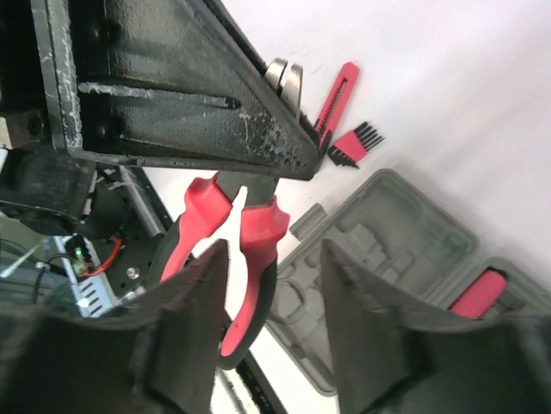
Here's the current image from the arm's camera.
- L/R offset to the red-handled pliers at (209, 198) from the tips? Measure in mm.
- Left: 27 mm
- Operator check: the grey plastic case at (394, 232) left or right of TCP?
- Right
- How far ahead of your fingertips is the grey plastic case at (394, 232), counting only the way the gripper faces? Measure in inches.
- 4.4 in
